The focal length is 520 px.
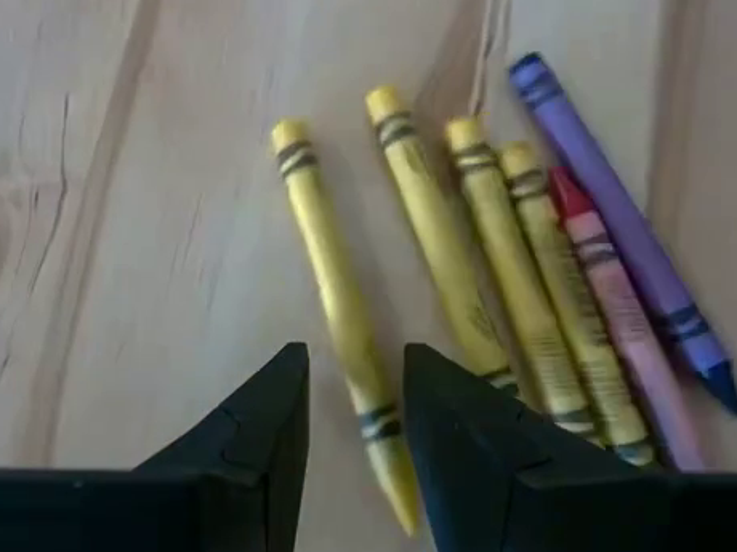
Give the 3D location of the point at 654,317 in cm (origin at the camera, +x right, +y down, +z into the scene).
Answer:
(6.2, 0.9, 11.9)

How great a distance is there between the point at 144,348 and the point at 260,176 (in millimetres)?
47

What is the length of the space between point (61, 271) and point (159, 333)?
0.090 ft

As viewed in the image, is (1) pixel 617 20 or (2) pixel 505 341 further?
(1) pixel 617 20

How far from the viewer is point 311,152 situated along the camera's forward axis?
116 mm

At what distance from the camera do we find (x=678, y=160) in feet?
0.430

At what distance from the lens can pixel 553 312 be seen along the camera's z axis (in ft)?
0.380

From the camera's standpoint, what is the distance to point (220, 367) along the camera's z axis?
0.365ft

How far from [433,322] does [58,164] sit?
0.095m

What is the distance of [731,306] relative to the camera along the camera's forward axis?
4.93 inches

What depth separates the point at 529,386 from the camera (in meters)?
0.116

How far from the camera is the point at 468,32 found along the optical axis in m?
0.132

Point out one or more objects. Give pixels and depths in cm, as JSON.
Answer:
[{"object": "outermost yellow crayon", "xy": [342, 314], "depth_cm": 10.9}]

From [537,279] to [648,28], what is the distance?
74 millimetres

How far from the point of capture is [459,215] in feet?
0.400

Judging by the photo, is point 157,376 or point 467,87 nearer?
point 157,376

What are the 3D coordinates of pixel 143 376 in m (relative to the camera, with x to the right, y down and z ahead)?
(-0.049, 0.022, 0.109)
